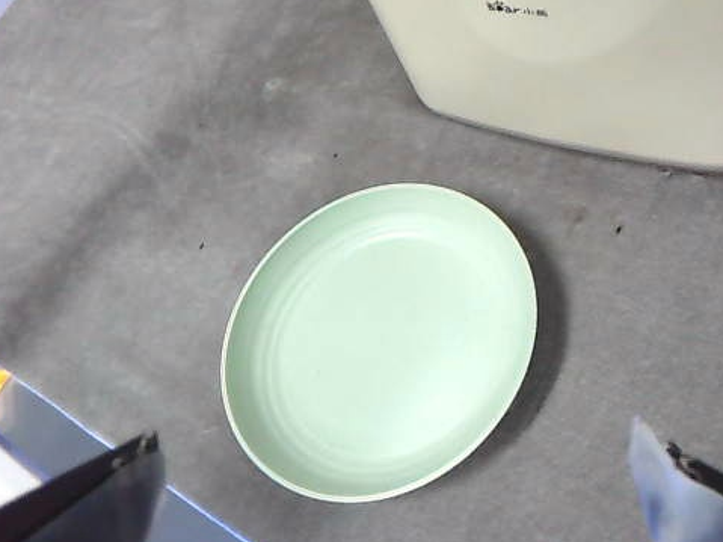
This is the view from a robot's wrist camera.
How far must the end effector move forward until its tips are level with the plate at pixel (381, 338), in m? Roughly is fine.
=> Close to 0.26 m.
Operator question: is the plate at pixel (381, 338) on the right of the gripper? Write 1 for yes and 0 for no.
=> 0
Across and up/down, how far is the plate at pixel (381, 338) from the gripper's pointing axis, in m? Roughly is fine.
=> Move the gripper 0.01 m left and 0.09 m down.
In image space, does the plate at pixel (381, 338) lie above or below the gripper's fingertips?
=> In the shot, the plate at pixel (381, 338) is above the gripper's fingertips.
